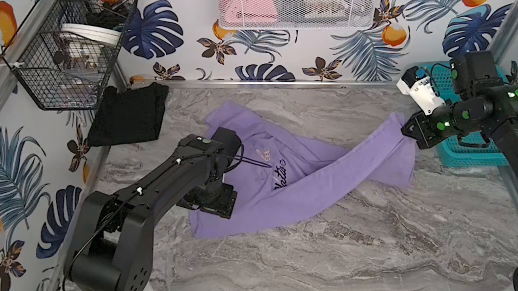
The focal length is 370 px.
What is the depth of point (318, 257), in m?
0.883
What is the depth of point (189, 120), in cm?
114.8
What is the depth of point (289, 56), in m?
1.201
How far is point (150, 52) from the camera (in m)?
1.184
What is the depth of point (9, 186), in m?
0.759
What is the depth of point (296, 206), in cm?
92.7
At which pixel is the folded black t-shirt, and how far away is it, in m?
(130, 115), 1.096 m
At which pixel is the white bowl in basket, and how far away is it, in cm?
(98, 36), 81.3 cm
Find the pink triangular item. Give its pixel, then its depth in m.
(254, 4), 0.883 m
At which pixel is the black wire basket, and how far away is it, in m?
(63, 57), 0.945 m
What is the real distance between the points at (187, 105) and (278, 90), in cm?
29.9
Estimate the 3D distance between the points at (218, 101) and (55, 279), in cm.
63.5
